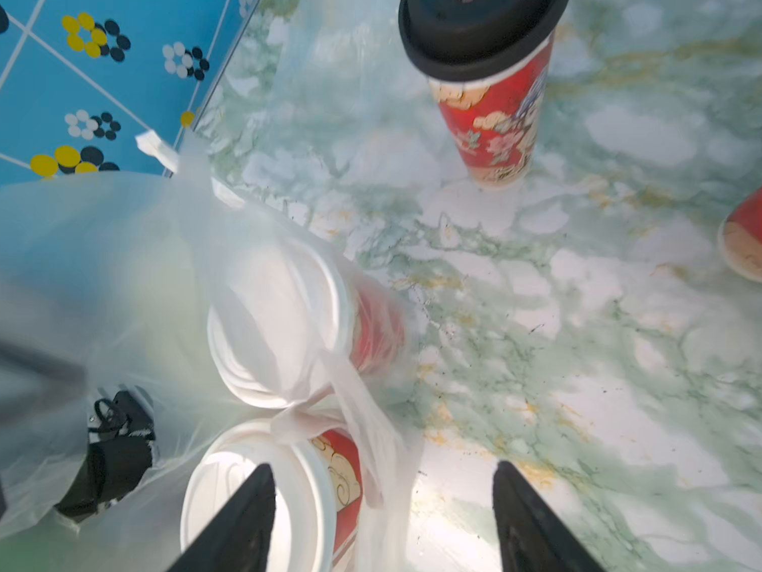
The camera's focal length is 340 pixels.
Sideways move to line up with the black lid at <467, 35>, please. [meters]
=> 0.044 meters to the right
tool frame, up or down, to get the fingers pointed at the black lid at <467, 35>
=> up
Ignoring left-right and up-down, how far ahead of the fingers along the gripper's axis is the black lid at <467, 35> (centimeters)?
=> 14.1 centimeters
